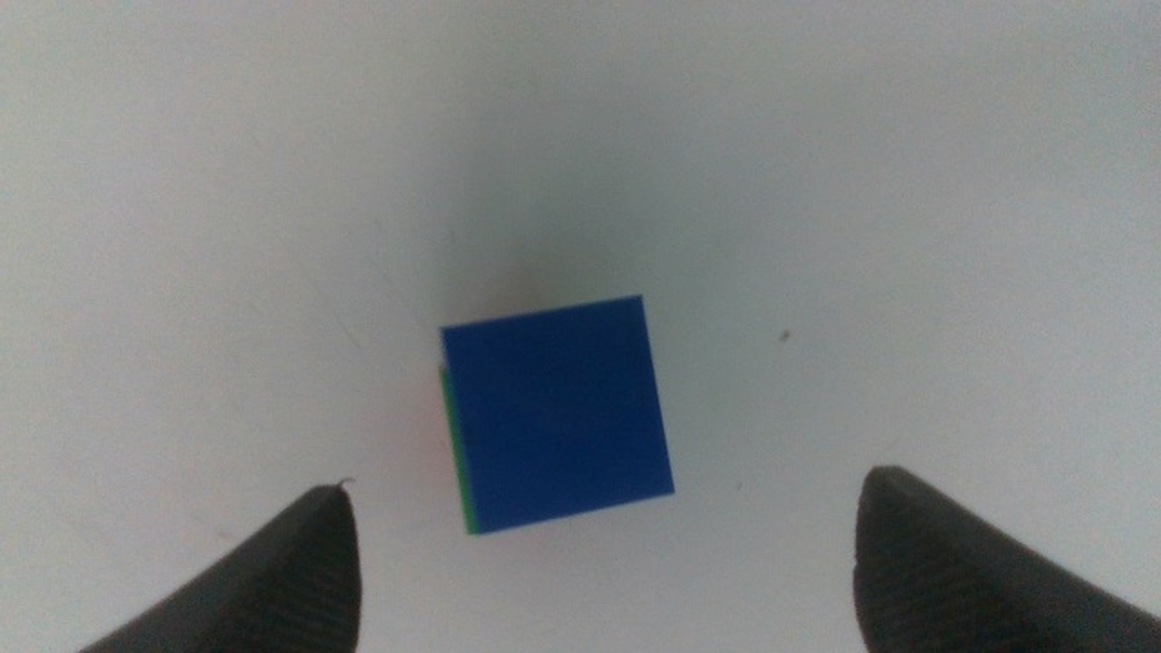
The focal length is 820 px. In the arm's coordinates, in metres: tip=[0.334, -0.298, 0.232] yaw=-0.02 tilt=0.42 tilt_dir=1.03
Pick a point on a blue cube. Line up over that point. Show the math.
Blue cube: at (557, 412)
Spot straight below the gripper: (540, 470)
Offset right in the picture ≈ 0.004 m
Offset up in the picture ≈ 0.012 m
Picture right, in the arm's axes = (cos(yaw), sin(yaw)) = (cos(-0.02), sin(-0.02)) = (1.000, -0.020)
Picture up, in the arm's axes = (-sin(yaw), cos(yaw)) = (0.020, 1.000)
Move = offset right · picture right + offset up · picture up = 0.004 · (1.000, -0.020) + 0.012 · (0.020, 1.000) = (0.004, 0.012) m
Target = tip + move = (0.334, -0.298) + (0.004, 0.012) = (0.338, -0.286) m
Distance to move = √(0.004² + 0.012²) = 0.013 m
Already lined up (within 0.02 m)? 0.013 < 0.02, so yes
